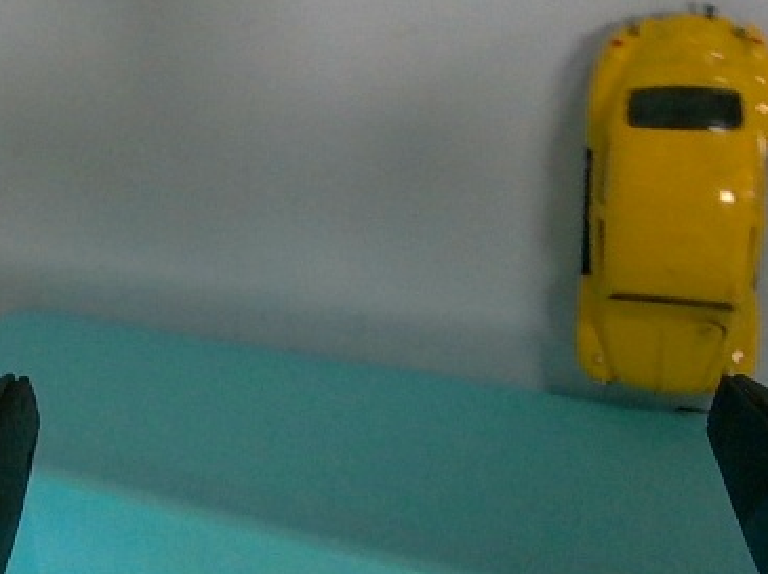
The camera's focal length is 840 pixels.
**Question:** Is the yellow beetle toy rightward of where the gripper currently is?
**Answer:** yes

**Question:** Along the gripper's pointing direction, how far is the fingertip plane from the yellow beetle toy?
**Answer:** Roughly 3.7 inches.

